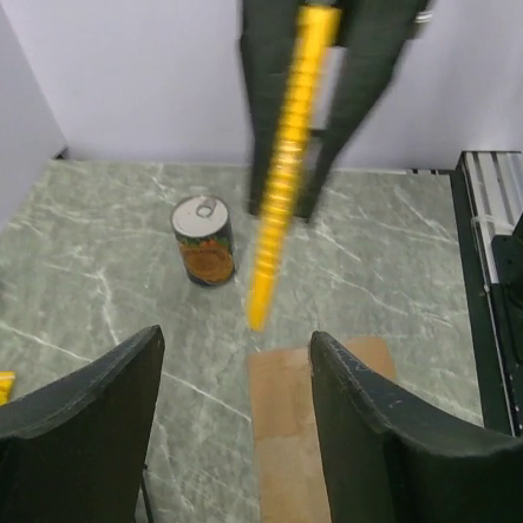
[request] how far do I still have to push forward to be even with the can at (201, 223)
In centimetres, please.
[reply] 34.0 cm
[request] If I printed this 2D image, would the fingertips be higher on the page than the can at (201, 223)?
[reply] no
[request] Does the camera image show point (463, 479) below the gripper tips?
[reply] yes
